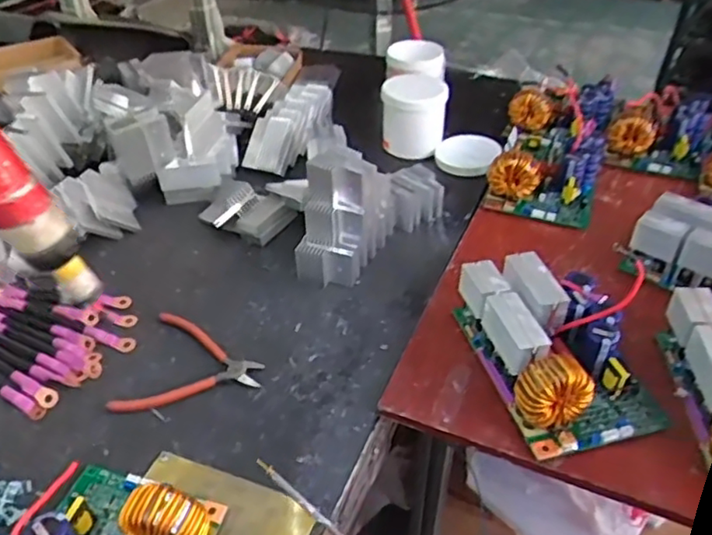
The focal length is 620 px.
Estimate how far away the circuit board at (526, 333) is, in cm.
60.9
